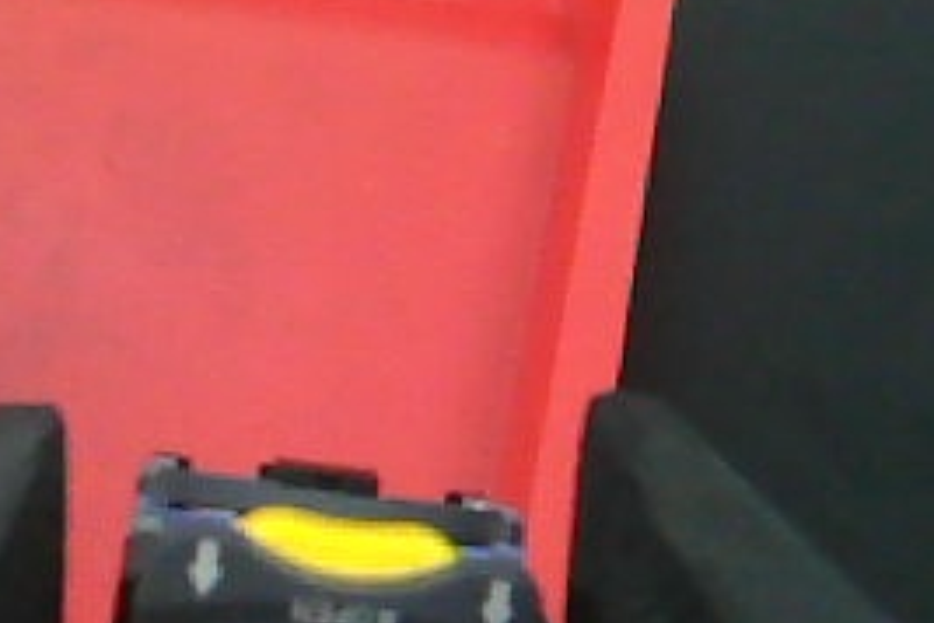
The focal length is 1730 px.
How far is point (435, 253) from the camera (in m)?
0.438
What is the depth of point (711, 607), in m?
0.089
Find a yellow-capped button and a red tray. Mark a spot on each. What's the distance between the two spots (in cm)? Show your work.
Yellow-capped button: at (341, 547), depth ≈ 11.4 cm
Red tray: at (232, 152), depth ≈ 46.6 cm
Difference in the image plane ≈ 2.9 cm
Depth difference = 46.6 - 11.4 = 35.2 cm
Straight-line distance = √(difference in the image plane² + depth difference²) = √(2.9² + 35.2²) = 35.3 cm
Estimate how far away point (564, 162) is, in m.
0.453
